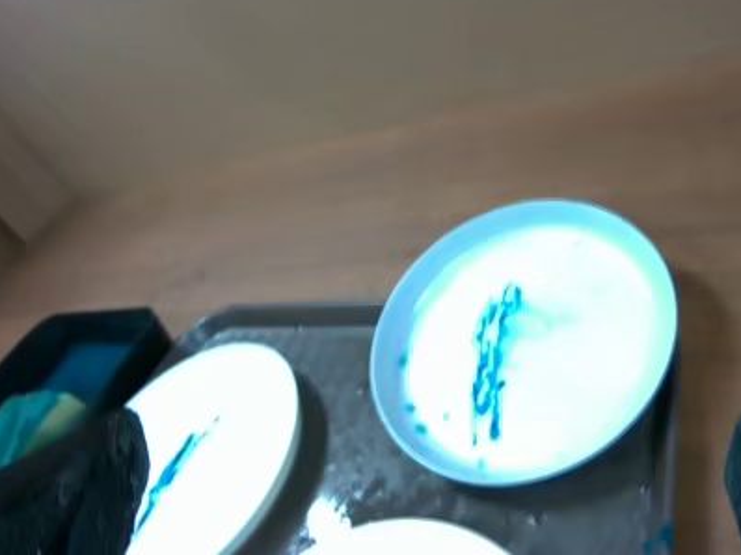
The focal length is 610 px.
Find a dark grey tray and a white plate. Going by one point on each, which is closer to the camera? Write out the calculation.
Dark grey tray: pixel (598, 509), depth ≈ 28.5 cm
White plate: pixel (548, 267), depth ≈ 38.7 cm
Comparison: 28.5 < 38.7
Closer: dark grey tray
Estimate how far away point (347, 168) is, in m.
0.673
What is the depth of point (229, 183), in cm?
77.8
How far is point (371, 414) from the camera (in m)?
0.383
